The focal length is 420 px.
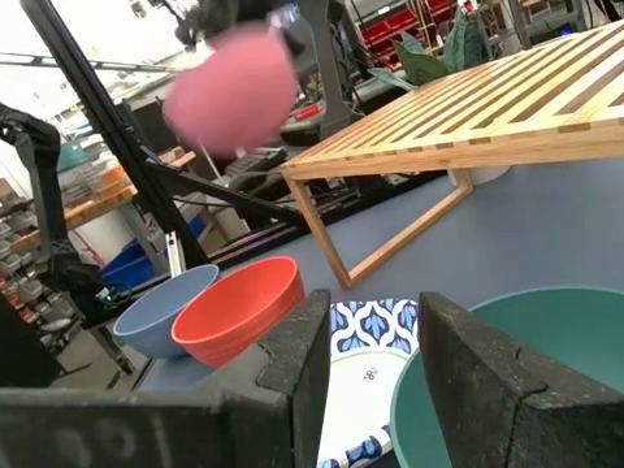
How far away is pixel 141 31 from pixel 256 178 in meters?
3.397

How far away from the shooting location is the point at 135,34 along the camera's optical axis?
147.45 inches

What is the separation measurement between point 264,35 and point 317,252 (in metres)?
0.320

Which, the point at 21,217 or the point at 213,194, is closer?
the point at 213,194

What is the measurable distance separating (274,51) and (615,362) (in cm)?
44.7

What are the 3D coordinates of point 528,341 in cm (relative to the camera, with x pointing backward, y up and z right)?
(-25.2, -6.7, 13.5)

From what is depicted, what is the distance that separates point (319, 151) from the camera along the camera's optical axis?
43.8 centimetres

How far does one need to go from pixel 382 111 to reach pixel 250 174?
664mm

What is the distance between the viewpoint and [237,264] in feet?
2.638

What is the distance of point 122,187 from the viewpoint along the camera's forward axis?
1954 millimetres

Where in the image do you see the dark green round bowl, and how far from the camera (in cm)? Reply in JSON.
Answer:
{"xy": [618, 341], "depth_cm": 22.3}

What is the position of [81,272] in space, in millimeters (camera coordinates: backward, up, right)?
(-834, -74, -446)

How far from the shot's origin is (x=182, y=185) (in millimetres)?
749

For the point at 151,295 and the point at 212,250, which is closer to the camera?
the point at 151,295

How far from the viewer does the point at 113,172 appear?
197.3 centimetres

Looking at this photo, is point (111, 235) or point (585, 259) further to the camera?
point (111, 235)

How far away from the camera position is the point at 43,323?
3129 millimetres

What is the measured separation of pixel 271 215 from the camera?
30.41 inches
